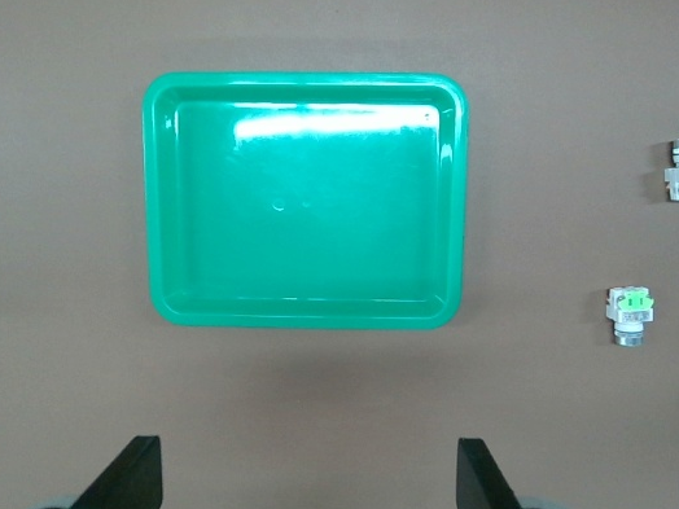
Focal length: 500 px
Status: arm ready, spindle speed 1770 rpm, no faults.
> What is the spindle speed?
1770 rpm
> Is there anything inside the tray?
No, it's empty
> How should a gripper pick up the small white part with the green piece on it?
Gently, by its sides
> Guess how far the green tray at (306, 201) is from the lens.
~21.5 in.
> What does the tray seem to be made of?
Shiny plastic
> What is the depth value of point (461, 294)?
~21.9 in.
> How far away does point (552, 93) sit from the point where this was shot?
~20.7 in.
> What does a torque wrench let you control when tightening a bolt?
How much turning force is applied
